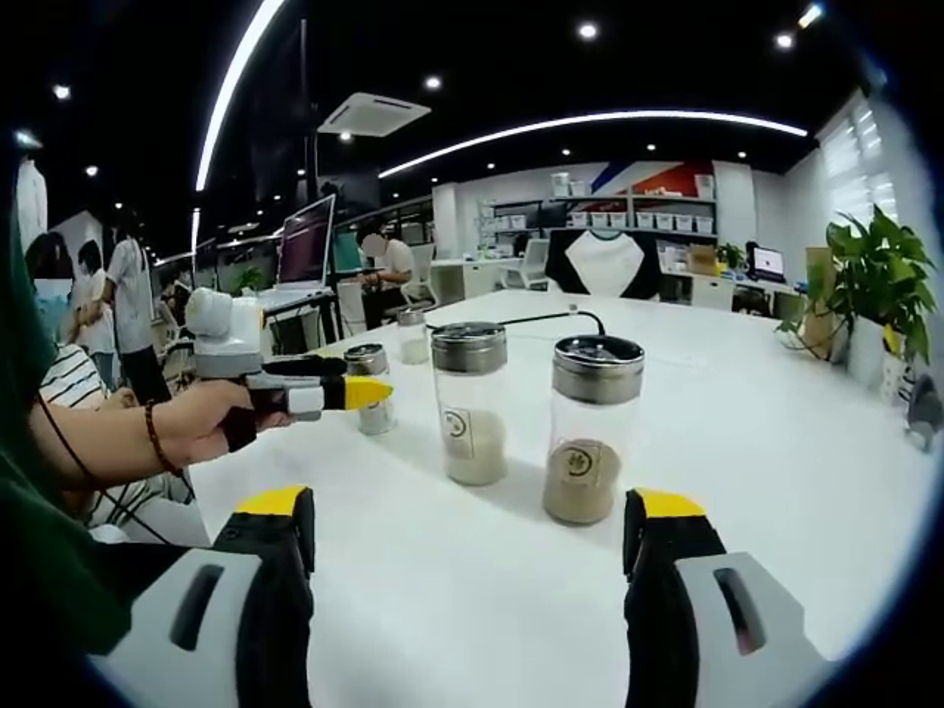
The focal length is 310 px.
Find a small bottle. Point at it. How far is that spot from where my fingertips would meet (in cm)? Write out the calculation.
Where the fingertips would meet: at (494, 480), depth ≈ 12.8 cm
Small bottle: at (410, 320), depth ≈ 48.2 cm
Ahead = object depth − fingertip depth = 48.2 − 12.8 = 35.4 cm
Right of the fingertips ≈ -10.2 cm
Down from the fingertips ≈ -10.7 cm
Straight-line distance = √(ahead² + right² + down²) = √(35.4² + (-10.2)² + (-10.7)²) = 38.4 cm
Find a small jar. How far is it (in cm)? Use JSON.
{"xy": [598, 369], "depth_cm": 14.6}
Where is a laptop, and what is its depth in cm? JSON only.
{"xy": [306, 236], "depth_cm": 73.5}
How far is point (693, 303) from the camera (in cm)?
211.4
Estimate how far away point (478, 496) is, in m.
0.22
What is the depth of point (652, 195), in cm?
378.3
